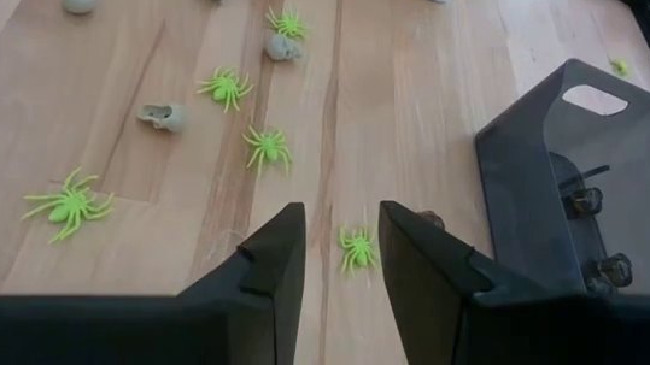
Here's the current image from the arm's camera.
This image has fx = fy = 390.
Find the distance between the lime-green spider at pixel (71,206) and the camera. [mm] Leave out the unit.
171
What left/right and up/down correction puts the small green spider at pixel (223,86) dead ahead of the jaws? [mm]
left 56 and up 10
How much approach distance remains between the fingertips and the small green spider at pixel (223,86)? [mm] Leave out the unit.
133
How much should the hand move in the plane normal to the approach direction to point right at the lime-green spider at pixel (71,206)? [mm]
left 111 and down 28
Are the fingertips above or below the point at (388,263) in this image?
above
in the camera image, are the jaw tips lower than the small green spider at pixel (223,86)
yes
